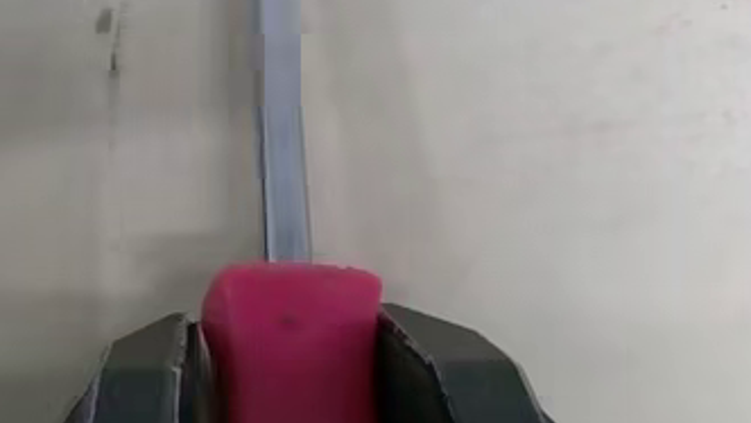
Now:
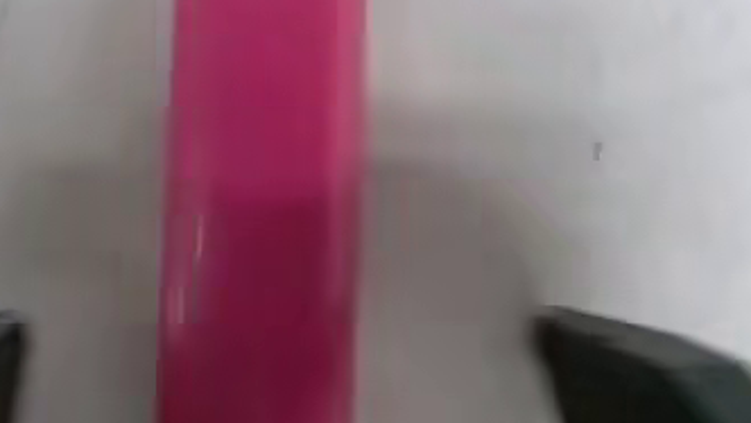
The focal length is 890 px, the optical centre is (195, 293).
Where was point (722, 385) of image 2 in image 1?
on the gripper
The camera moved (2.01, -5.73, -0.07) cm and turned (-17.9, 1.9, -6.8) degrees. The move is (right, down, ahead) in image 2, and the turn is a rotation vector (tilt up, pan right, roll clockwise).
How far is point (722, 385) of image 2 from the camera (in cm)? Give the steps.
Match in image 1: it moves with the camera, so can't triangulate
Estimated depth ≈ 7.3 cm
